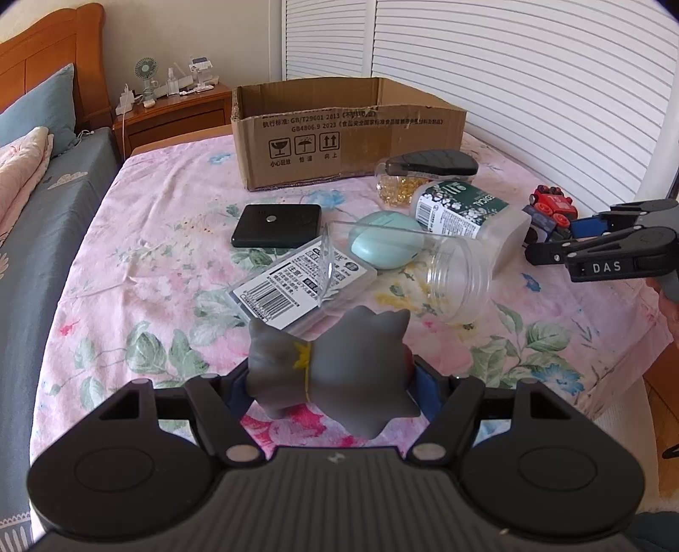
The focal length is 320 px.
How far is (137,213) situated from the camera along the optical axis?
276mm

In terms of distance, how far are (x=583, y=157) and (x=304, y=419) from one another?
562 millimetres

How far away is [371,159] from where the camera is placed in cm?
31.0

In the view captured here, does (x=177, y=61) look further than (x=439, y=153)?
Yes

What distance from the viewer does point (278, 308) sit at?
184 mm

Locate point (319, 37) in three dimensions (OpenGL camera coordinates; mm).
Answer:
(-63, 932, -920)

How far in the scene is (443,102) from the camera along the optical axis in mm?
328

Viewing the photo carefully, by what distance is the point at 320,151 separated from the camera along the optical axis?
0.29 m

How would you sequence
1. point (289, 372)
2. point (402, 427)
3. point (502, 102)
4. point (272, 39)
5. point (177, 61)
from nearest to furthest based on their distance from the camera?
point (289, 372) < point (402, 427) < point (502, 102) < point (177, 61) < point (272, 39)

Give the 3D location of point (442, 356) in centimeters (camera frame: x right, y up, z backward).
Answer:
(6.2, -4.1, -17.4)

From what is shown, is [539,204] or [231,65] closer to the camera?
[539,204]

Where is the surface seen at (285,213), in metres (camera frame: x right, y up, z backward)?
(-0.042, 0.059, -0.254)

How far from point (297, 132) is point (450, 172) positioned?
141mm

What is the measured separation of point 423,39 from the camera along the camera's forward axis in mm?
548

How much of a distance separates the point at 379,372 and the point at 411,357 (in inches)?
0.66

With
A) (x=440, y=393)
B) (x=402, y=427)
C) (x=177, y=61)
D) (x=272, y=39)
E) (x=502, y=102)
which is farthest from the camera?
(x=272, y=39)

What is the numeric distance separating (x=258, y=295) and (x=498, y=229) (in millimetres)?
165

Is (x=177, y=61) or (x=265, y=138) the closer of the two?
(x=265, y=138)

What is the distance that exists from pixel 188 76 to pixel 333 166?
4.138 feet

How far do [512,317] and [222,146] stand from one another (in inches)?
15.84

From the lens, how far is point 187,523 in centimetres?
3.7

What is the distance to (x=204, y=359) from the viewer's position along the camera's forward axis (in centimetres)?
16.9

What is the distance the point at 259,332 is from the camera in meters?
0.13
